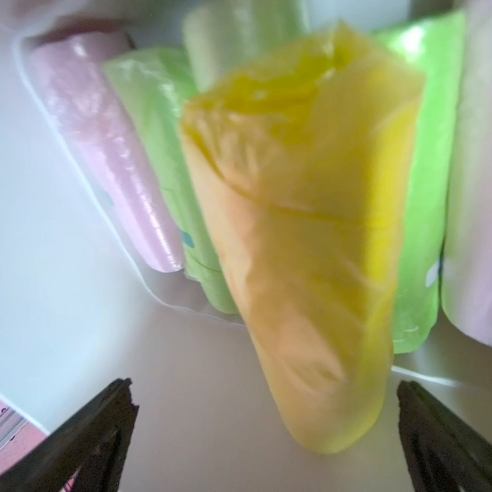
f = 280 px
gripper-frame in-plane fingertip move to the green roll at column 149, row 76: Left by 0.048 m and up by 0.094 m.
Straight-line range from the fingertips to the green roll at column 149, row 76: 0.125 m.
